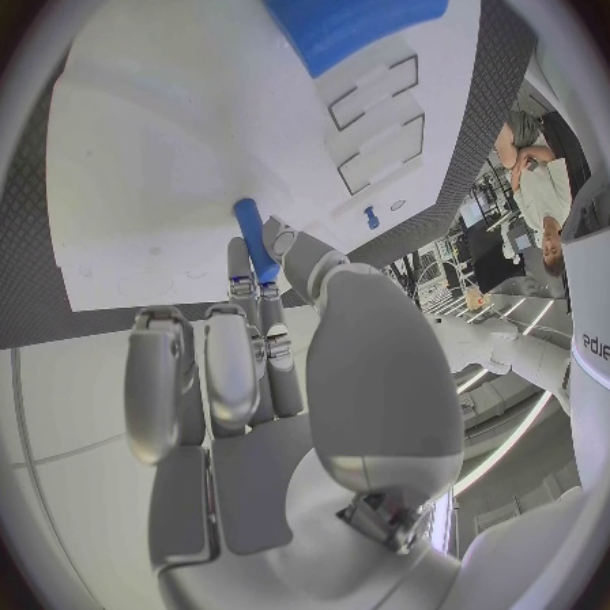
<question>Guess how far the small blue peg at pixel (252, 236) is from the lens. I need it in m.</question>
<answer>0.120</answer>
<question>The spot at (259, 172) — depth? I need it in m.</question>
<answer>0.109</answer>
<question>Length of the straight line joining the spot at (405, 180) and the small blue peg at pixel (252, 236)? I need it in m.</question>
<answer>0.169</answer>
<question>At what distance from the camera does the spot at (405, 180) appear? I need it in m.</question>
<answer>0.167</answer>
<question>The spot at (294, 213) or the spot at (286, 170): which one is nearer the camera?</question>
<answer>spot at (286, 170)</answer>
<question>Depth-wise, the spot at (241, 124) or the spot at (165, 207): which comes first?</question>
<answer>spot at (241, 124)</answer>
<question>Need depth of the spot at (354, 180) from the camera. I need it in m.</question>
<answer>0.126</answer>
